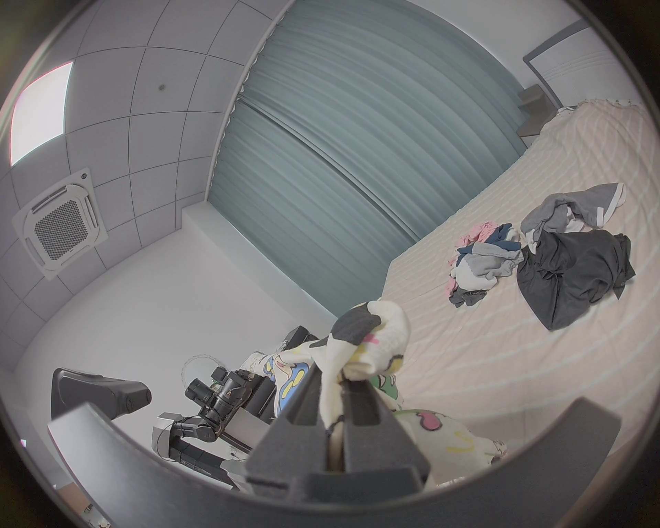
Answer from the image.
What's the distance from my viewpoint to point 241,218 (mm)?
Somewhere near 2354 mm.
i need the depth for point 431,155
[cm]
Close to 120.1 cm.
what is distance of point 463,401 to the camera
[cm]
Maybe 32.5 cm.
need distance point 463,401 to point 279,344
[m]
Looks like 2.327 m.
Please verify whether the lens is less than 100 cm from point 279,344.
no
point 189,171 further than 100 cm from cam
yes
